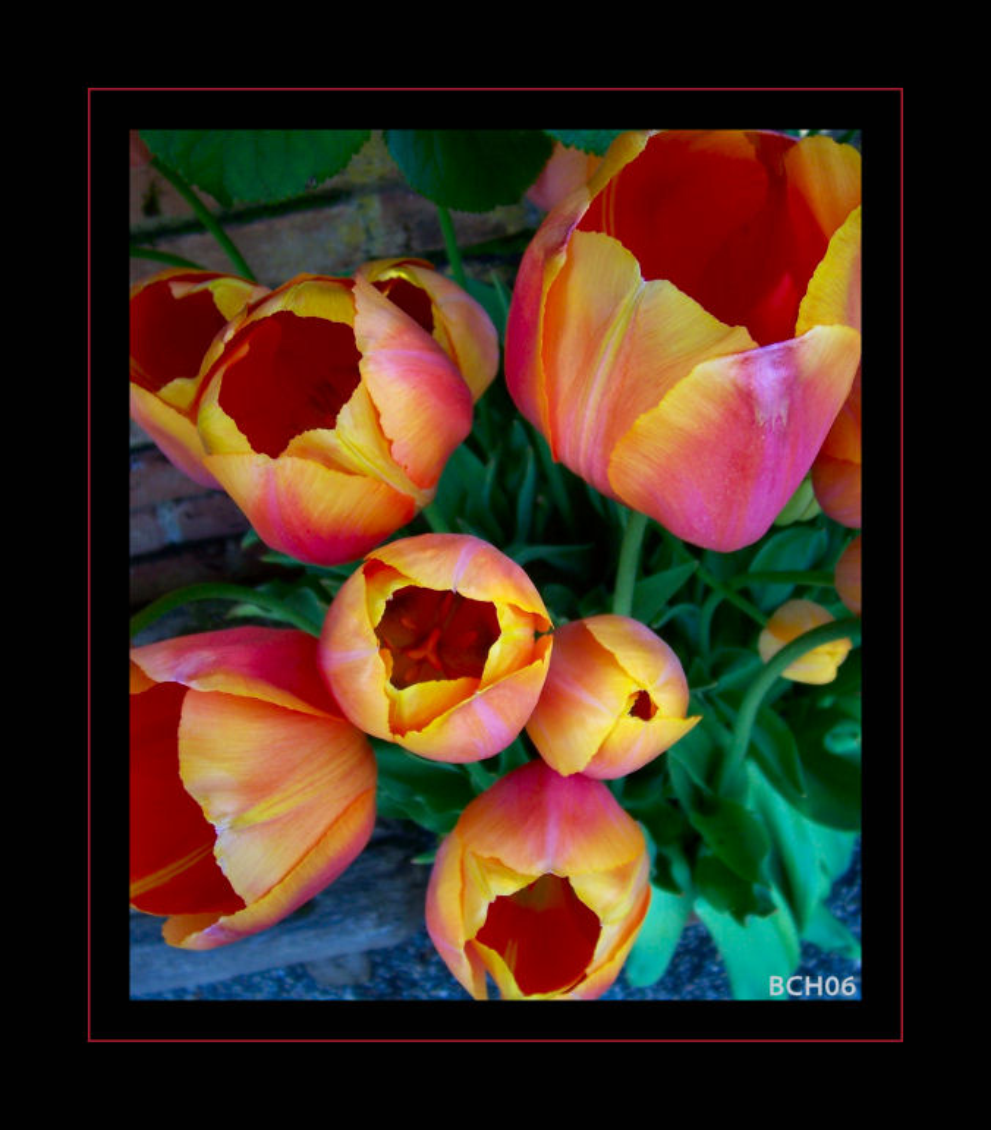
the tulip petal near [617, 349] depth (centimetres) = 25.8
the tulip near [694, 324] to the orange petal near [736, 437] straight line (centimetres) = 2.1
nearest to cam (the tulip near [694, 324]|the point at [483, 818]) = tulip near [694, 324]
the orange petal near [736, 437] or the point at [245, 132] in front = orange petal near [736, 437]
distance the point at [483, 818] to the tulip petal near [617, 349] (centimetres) = 9.9
the point at [356, 784] depth estimate (centimetres) = 29.6
